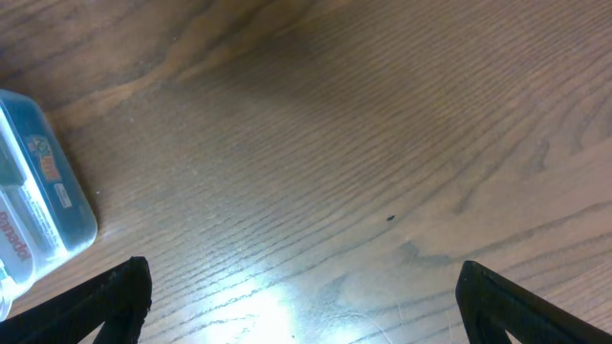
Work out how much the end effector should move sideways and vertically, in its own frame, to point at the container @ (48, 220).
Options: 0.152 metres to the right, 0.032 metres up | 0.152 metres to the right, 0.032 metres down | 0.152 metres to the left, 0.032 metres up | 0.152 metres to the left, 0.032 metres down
0.152 metres to the left, 0.032 metres down
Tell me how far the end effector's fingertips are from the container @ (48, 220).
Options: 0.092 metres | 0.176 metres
0.176 metres
